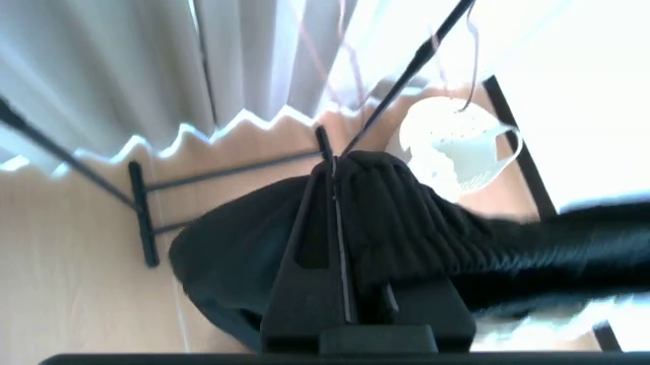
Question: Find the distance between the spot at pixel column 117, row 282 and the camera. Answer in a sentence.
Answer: The camera sees the spot at pixel column 117, row 282 at a depth of 116 cm.

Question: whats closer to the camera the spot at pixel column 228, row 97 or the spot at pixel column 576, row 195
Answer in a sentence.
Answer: In the depth comparison of the spot at pixel column 228, row 97 and the spot at pixel column 576, row 195, the closer one is the spot at pixel column 228, row 97.

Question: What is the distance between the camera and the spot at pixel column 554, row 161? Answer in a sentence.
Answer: The spot at pixel column 554, row 161 is at a depth of 152 cm.

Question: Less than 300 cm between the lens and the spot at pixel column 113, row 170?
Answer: yep

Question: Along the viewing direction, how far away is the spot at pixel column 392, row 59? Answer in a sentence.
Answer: Looking through the camera, the spot at pixel column 392, row 59 is about 127 cm away.

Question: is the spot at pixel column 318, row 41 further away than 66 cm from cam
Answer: yep

